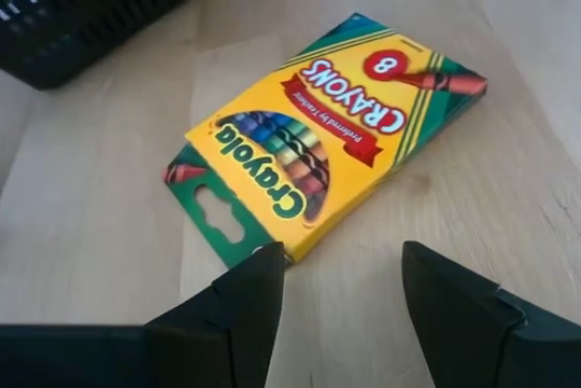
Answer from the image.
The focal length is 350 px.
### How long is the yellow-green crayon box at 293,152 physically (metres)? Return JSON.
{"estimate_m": 0.114}

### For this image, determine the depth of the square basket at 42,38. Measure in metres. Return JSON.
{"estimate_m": 0.186}

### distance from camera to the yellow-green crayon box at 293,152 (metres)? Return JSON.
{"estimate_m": 0.128}

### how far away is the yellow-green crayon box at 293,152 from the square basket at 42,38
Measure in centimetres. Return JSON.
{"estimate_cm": 16.5}

